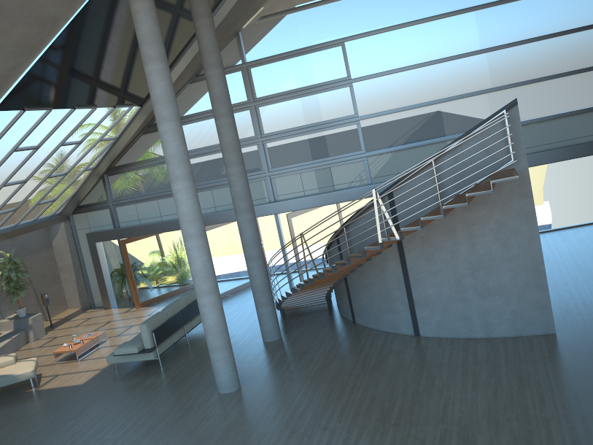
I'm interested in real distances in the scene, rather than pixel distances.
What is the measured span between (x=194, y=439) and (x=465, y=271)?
490 centimetres

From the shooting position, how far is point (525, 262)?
10.1m

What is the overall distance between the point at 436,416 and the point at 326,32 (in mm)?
9905

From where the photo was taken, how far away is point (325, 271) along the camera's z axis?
10733mm

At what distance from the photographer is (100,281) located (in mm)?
18496

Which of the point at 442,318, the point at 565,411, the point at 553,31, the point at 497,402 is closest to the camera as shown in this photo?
the point at 565,411

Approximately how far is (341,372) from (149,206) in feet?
29.8

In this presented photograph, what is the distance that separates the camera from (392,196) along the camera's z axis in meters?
10.9

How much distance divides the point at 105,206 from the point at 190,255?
351 inches

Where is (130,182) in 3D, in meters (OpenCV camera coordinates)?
(-4.56, -1.11, 17.60)

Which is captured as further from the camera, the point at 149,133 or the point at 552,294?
the point at 149,133

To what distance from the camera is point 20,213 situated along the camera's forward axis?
15.8 metres

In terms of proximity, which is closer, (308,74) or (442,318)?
(442,318)

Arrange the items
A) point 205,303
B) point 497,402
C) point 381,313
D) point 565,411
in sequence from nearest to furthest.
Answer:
point 565,411 < point 497,402 < point 205,303 < point 381,313

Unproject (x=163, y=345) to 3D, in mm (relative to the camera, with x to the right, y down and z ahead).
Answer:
(-2601, 2406, 12597)

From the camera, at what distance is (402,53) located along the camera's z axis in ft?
49.3

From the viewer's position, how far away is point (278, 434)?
856 cm

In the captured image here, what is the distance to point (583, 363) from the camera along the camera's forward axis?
29.2 feet

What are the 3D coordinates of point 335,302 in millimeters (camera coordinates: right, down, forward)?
(852, 1769, 14422)

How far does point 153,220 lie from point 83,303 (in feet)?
13.3

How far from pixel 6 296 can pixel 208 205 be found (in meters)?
5.84

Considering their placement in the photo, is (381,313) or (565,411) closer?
(565,411)

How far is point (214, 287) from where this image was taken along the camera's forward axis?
10.2m
